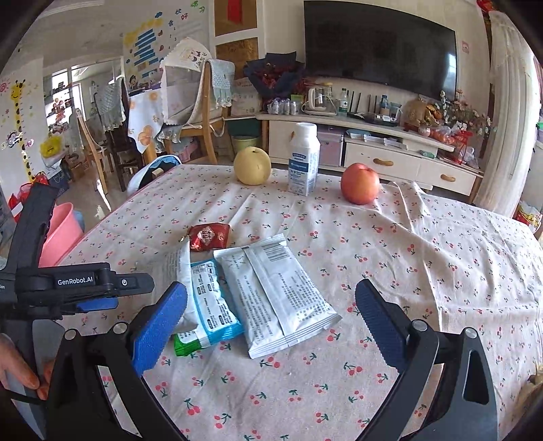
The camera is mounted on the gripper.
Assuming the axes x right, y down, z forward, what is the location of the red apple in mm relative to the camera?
154, -73, 344

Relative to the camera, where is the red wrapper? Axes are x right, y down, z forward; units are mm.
-87, 17, 280

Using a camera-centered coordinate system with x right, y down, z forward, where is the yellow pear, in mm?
-41, -117, 405

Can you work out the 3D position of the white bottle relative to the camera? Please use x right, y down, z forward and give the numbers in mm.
53, -116, 358

